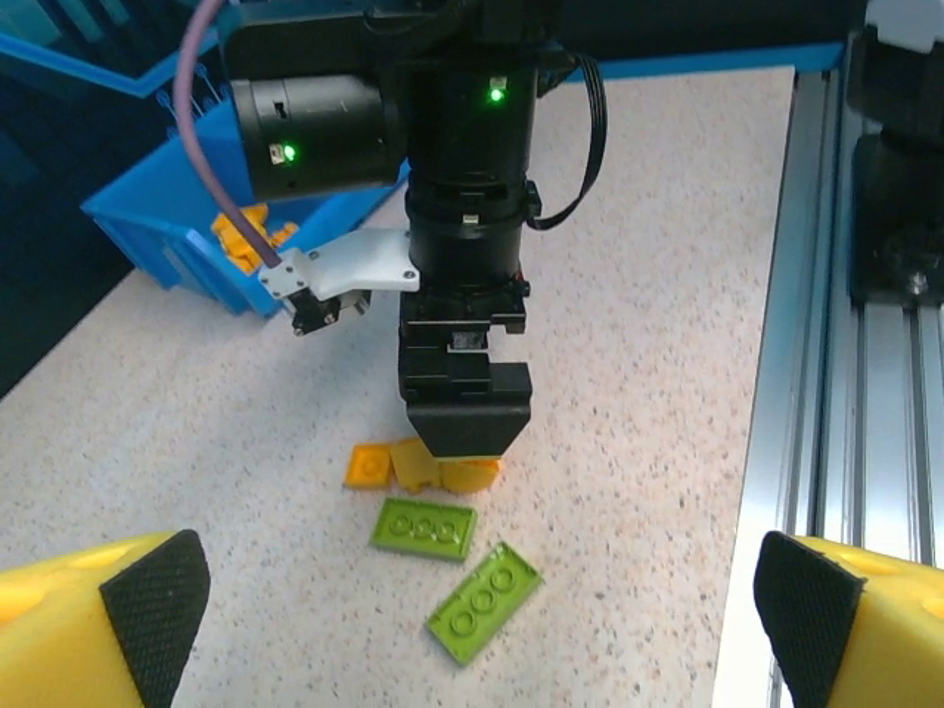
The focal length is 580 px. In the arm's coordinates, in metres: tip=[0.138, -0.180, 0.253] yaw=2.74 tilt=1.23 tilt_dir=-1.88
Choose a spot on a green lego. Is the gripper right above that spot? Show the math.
Green lego: pixel (466, 620)
Where the gripper would land: below the image
Offset right in the image ≈ -0.070 m
Offset up in the image ≈ 0.069 m
Image right, in the arm's axes = (cos(yaw), sin(yaw)) = (cos(2.74), sin(2.74)) = (-0.920, 0.391)
Image up, in the arm's axes = (-sin(yaw), cos(yaw)) = (-0.391, -0.920)
Move = offset right × image right + offset up × image up = -0.070 × (-0.920, 0.391) + 0.069 × (-0.391, -0.920) = (0.037, -0.091) m
New position = tip + move = (0.138, -0.180) + (0.037, -0.091) = (0.175, -0.271) m
Distance to move = √(0.037² + (-0.091)²) = 0.098 m
Lined up (within 0.02 m)? 0.098 ≥ 0.02, so no
